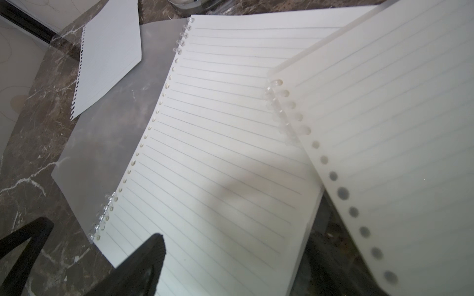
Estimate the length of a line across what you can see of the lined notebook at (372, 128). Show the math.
Actual span ≈ 14.8 cm
Endpoints: (372, 17), (372, 271)
Span in the image = 271 - 17 = 254 px
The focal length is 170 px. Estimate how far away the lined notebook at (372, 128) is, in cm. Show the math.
Depth = focal length * actual span / span in the image = 170 * 14.8 / 254 = 9.9 cm
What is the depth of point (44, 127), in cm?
33.0
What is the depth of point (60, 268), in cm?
19.2
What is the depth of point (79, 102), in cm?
28.8
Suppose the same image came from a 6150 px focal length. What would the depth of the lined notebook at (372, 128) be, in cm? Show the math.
Depth = focal length * actual span / span in the image = 6150 * 14.8 / 254 = 358.3 cm
